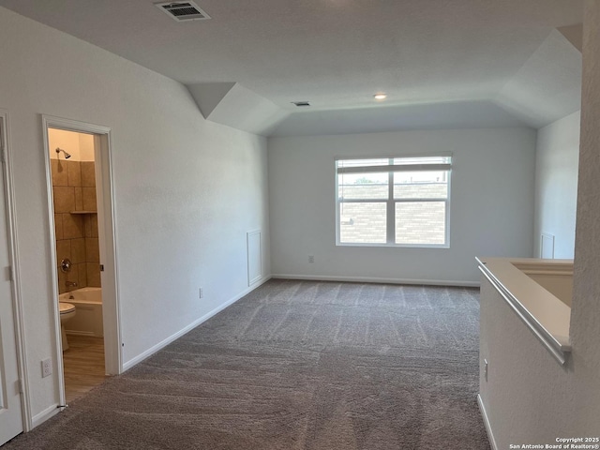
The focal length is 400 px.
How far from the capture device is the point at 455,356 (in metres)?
3.51

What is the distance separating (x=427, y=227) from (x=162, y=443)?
492cm

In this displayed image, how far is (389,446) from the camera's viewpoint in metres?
2.27

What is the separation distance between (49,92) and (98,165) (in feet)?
2.16

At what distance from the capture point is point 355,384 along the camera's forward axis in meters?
3.01

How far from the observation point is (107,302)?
3.24 metres

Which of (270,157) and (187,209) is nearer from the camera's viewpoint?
(187,209)

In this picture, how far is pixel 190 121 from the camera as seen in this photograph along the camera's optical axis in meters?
4.24

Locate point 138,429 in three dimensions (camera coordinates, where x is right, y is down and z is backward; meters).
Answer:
(-0.99, 1.26, -2.48)

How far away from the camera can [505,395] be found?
1928mm

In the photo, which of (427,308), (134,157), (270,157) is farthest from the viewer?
(270,157)

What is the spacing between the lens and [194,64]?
11.2 feet

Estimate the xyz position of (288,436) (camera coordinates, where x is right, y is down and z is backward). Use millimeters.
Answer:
(-69, 1251, -2385)

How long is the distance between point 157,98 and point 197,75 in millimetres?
433

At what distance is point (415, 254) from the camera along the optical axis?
625cm

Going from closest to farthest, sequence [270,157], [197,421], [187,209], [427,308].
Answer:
[197,421], [187,209], [427,308], [270,157]

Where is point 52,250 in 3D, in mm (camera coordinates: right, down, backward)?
(-1635, 171, -2668)

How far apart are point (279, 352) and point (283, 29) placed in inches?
104

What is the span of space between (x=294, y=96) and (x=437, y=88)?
5.19ft

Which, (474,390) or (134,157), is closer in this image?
(474,390)

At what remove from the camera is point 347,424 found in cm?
250

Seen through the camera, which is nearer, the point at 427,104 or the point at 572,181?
the point at 572,181

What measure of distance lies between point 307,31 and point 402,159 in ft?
12.4
